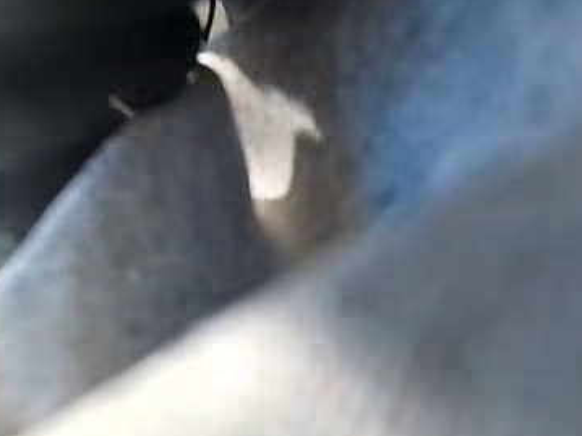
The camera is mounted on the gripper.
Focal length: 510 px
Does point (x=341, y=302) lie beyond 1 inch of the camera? yes
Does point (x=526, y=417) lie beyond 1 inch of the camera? yes
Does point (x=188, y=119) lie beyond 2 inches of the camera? yes
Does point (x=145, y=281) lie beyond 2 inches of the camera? yes
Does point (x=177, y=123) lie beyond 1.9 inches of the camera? yes
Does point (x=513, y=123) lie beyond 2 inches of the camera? yes
